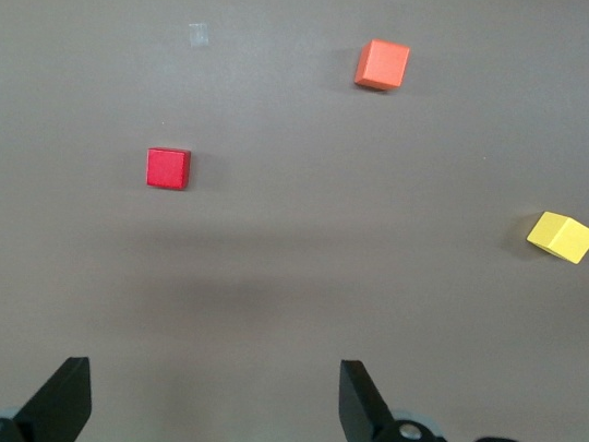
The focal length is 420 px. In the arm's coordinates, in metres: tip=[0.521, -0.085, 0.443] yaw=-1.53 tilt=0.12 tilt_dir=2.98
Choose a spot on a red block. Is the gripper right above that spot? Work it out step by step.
Red block: pixel (168, 165)
Going straight down, the gripper lands at: (243, 188)
Error right in the image ≈ -0.096 m
Error up in the image ≈ 0.040 m
Image right, in the arm's axes = (cos(yaw), sin(yaw)) = (cos(-1.53), sin(-1.53)) = (0.041, -0.999)
Image up, in the arm's axes = (-sin(yaw), cos(yaw)) = (0.999, 0.041)
Move = error right × image right + error up × image up = -0.096 × (0.041, -0.999) + 0.040 × (0.999, 0.041) = (0.036, 0.098) m
Goal = tip + move = (0.521, -0.085) + (0.036, 0.098) = (0.557, 0.013) m
Length of the move = √(0.036² + 0.098²) = 0.104 m
Lined up (within 0.02 m)? 0.104 ≥ 0.02, so no
